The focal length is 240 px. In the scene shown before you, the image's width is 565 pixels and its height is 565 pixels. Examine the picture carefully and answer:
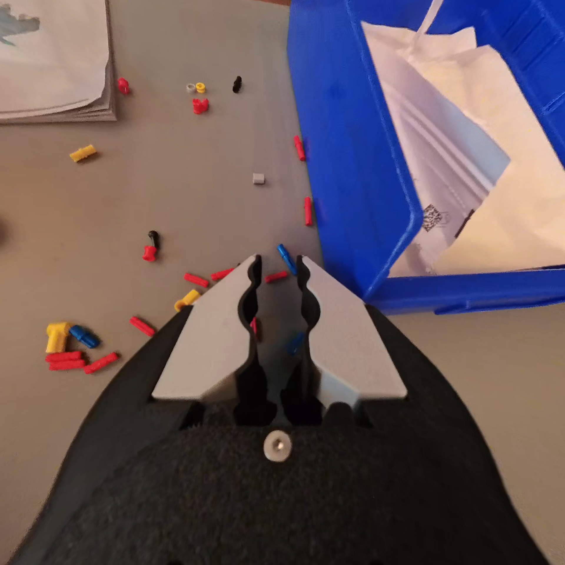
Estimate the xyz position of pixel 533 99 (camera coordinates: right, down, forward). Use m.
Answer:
(0.211, -0.154, 0.199)

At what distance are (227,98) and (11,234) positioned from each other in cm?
18.8

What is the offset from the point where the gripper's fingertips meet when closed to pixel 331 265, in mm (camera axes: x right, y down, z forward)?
(32, 4, 0)

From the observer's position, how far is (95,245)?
0.490 feet

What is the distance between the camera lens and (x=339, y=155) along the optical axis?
0.406 ft

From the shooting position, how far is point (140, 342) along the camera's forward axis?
13.6 cm

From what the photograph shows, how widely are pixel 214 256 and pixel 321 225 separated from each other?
0.078 metres

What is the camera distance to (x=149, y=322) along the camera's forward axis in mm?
140

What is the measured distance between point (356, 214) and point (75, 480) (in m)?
0.120

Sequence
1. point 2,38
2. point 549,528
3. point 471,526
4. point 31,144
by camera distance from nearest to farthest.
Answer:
point 471,526 → point 549,528 → point 31,144 → point 2,38

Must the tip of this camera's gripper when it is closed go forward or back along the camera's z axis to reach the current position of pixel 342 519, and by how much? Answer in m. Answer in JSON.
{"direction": "back", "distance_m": 0.112}

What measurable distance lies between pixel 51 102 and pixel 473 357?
0.356m

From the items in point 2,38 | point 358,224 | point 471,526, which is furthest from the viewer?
point 2,38

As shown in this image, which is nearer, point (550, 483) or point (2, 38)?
point (550, 483)

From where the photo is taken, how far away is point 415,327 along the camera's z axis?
0.551ft

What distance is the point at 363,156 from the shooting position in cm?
9.6

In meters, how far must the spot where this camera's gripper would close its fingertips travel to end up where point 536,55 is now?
0.280

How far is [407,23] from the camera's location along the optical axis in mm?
237

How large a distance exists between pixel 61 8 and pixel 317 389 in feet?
1.198

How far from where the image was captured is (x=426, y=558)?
0.120 ft

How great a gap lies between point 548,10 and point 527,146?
117mm

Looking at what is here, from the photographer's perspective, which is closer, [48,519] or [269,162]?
[48,519]

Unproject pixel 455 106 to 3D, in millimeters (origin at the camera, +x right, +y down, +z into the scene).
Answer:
(74, -75, 102)

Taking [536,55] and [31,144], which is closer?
[31,144]

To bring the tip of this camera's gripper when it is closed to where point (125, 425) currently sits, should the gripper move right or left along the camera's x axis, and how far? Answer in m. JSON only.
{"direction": "left", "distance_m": 0.037}

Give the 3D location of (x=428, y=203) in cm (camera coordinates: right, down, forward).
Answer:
(8.0, -4.3, 13.0)

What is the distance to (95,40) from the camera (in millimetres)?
201
